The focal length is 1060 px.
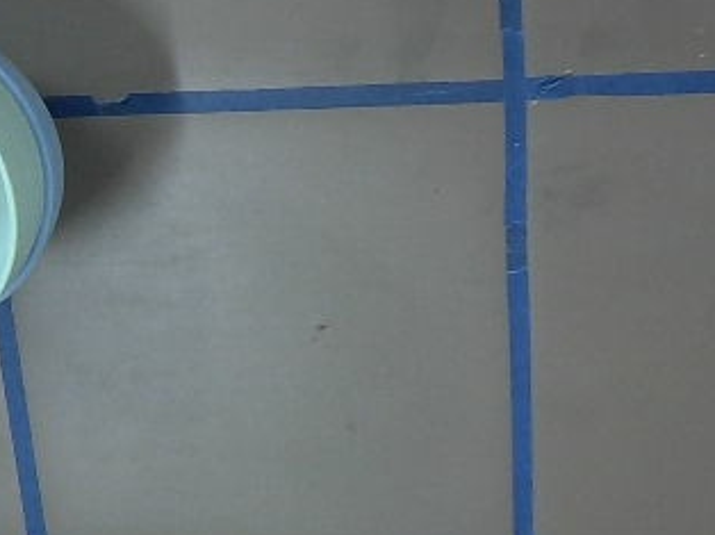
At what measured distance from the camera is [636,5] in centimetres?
43.6

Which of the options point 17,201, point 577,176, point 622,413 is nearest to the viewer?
point 17,201

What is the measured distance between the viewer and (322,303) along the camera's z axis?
0.50 meters

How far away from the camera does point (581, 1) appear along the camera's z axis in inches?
17.30

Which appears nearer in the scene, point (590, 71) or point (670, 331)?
point (590, 71)

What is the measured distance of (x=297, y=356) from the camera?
508 mm

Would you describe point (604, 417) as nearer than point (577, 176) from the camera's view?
No

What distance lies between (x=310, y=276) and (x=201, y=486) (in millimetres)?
123

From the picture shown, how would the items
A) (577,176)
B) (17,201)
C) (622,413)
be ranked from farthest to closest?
(622,413) > (577,176) > (17,201)

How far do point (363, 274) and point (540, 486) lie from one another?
0.442ft

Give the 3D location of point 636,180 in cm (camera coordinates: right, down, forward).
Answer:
(12.4, -3.8, 45.9)

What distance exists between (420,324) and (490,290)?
3.7 centimetres

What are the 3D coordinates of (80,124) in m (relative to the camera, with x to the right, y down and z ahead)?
(-0.124, -0.065, 0.491)

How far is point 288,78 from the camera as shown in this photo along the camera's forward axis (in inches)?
18.47

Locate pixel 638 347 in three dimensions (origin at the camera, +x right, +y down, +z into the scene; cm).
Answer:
(13.0, 3.7, 48.2)

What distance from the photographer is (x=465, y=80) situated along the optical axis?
45.7cm

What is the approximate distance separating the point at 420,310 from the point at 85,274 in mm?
158

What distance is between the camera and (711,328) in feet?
1.55

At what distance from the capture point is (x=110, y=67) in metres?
0.48

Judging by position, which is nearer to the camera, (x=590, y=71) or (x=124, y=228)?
(x=590, y=71)

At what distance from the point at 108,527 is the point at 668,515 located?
0.906ft

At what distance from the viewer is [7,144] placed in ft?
1.37

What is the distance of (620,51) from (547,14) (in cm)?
3.5
